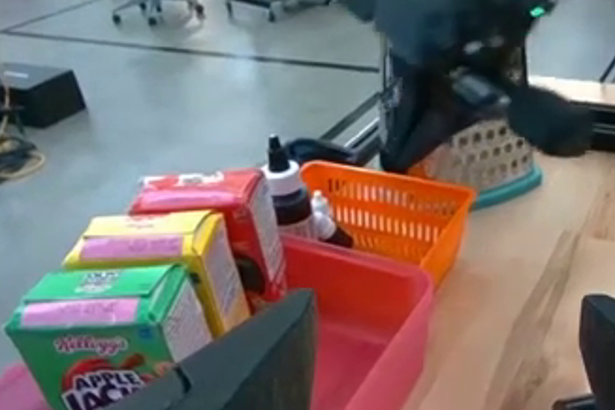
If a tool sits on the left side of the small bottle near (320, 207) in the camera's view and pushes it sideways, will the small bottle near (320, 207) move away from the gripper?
No

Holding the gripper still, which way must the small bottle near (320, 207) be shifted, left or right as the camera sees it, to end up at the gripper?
Right

